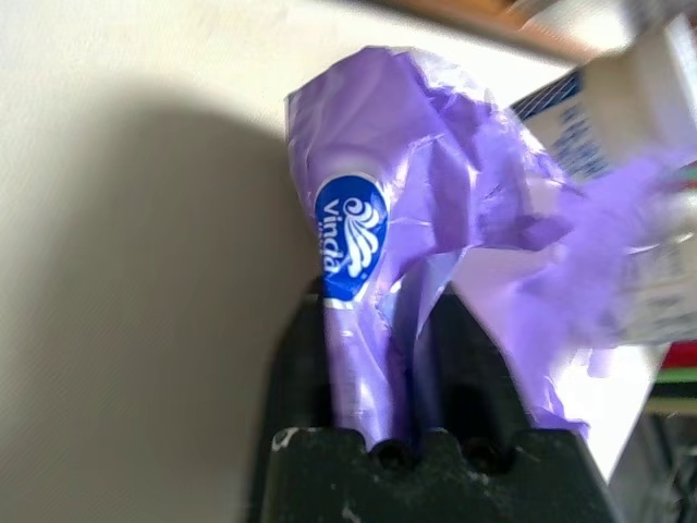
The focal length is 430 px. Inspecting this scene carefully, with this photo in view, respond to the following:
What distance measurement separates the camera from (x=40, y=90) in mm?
96

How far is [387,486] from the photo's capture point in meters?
0.058

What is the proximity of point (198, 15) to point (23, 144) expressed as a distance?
65mm

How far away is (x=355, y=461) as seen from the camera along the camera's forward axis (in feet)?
0.198

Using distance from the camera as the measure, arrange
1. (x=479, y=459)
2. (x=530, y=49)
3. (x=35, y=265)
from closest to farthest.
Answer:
(x=479, y=459) < (x=35, y=265) < (x=530, y=49)

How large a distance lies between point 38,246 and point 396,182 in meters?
0.075

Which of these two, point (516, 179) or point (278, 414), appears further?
point (516, 179)

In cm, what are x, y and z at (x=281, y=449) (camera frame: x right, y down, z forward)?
(-1.0, 2.6, 6.0)

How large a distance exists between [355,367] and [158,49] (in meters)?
0.103

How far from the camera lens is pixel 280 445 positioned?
0.199ft

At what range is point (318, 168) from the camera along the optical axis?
0.285 feet

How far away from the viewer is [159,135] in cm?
11.0

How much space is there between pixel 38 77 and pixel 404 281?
0.094 m

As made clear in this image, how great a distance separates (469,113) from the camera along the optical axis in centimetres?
10.4

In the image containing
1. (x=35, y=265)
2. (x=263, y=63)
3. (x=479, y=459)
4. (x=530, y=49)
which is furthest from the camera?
(x=530, y=49)

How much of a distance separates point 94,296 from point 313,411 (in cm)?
5.8

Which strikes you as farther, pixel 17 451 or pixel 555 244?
pixel 555 244

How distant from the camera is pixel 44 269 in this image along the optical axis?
88mm

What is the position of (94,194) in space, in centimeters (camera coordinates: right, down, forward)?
(-5.8, -1.6, 9.8)

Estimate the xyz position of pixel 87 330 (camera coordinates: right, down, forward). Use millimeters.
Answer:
(-56, 14, 91)

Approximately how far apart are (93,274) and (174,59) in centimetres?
6.5

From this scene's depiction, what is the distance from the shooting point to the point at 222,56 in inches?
5.04
